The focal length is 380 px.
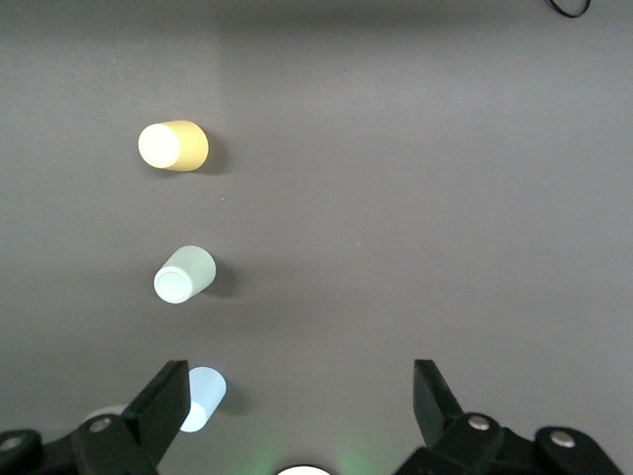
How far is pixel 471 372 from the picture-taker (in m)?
0.660

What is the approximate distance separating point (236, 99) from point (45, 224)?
37.0cm

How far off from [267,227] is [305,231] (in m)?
0.060

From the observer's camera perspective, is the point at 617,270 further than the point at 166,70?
Yes

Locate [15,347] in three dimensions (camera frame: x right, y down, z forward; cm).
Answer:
(-53.2, 19.1, 66.4)

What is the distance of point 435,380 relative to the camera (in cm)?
13.0

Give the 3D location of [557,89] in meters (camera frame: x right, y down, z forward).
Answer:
(0.345, -0.217, 0.550)

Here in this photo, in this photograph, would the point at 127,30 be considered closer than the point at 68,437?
No

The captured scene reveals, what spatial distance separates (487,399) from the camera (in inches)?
26.48

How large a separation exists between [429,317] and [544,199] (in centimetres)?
25.7

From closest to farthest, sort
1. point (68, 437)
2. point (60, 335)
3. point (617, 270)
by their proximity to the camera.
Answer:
point (68, 437) → point (617, 270) → point (60, 335)

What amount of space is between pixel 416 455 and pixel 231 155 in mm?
547

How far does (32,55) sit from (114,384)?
0.543 metres

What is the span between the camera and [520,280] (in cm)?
62.0

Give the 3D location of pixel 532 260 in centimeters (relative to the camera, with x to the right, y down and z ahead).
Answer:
(34.3, 3.5, 61.1)

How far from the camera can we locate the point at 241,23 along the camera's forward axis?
21.11 inches

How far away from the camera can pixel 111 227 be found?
0.610m

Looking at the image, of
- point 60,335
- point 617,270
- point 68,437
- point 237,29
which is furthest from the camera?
point 60,335

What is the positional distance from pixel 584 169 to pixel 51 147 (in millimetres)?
814

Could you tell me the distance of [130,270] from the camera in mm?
627

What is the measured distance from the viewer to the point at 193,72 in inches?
21.78

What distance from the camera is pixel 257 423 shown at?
0.692 metres
